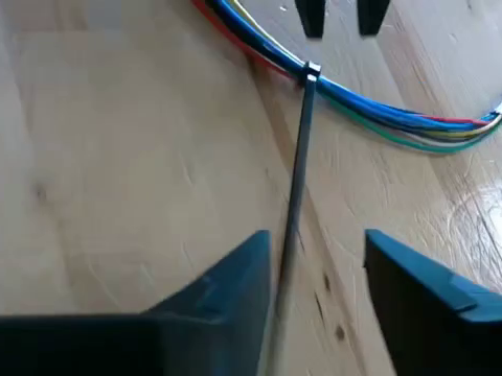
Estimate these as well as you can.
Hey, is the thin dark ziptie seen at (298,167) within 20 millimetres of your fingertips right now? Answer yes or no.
no
